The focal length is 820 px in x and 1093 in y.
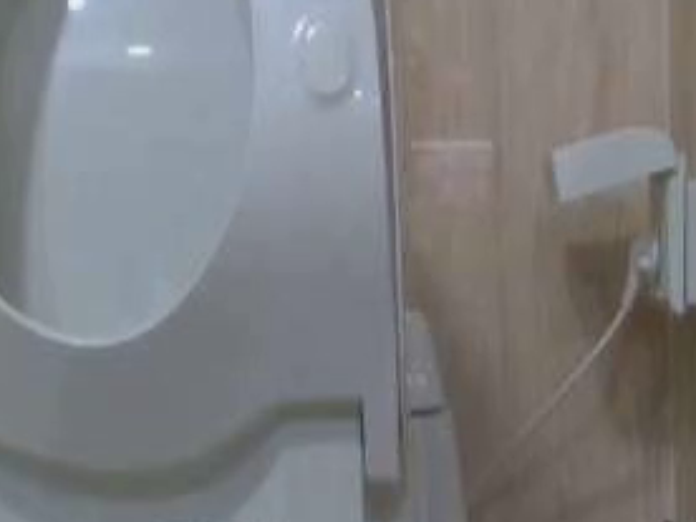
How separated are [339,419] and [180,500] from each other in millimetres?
116

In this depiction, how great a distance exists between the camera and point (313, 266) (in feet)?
1.594

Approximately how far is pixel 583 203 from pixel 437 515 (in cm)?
33.5

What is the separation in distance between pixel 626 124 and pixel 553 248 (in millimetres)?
123

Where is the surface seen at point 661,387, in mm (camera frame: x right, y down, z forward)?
(317, 94, 786)

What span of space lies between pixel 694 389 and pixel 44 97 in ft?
1.961

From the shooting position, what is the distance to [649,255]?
0.732m

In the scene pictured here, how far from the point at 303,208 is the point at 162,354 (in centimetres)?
11.3

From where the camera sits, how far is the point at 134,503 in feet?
1.809

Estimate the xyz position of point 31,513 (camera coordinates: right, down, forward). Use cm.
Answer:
(-20.8, 12.5, 55.6)

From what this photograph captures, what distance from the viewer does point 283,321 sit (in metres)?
0.499

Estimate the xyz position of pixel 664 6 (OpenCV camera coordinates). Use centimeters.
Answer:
(33.4, -20.3, 82.9)

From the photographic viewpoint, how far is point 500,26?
2.789ft

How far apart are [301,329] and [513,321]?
1.281 ft

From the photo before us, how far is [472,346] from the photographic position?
2.746ft

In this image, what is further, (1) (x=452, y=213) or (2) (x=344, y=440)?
(1) (x=452, y=213)

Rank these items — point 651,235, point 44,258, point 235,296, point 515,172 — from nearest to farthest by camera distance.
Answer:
point 235,296
point 44,258
point 651,235
point 515,172

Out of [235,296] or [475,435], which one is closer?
[235,296]

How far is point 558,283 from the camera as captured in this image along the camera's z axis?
830mm

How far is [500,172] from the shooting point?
84.5cm

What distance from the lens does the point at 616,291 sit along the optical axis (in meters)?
0.823

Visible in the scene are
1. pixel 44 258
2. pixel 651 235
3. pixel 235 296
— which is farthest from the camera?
pixel 651 235
